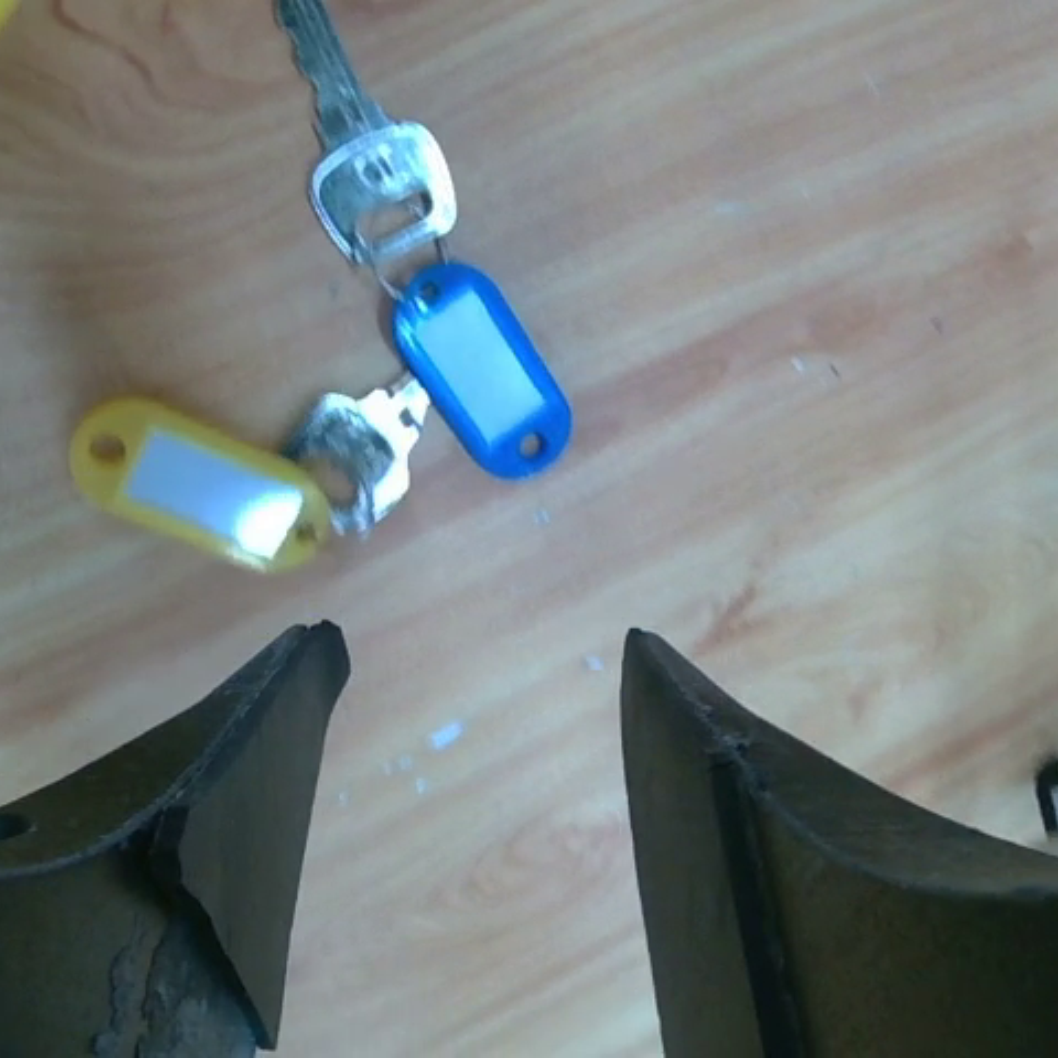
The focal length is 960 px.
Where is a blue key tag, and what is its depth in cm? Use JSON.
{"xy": [466, 347], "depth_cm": 18.2}
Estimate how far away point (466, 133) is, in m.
0.18
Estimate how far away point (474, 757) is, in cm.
22.0
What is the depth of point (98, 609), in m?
0.18
